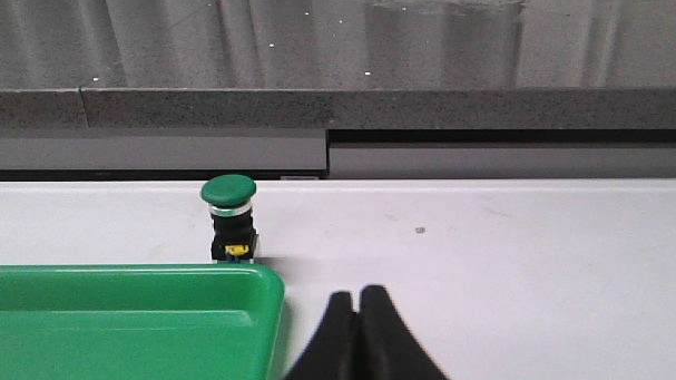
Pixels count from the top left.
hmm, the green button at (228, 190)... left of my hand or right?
Left
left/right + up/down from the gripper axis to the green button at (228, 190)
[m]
Left by 0.092 metres, down by 0.070 metres
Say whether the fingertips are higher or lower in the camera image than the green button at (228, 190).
Lower
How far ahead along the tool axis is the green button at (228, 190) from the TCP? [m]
Roughly 0.258 metres
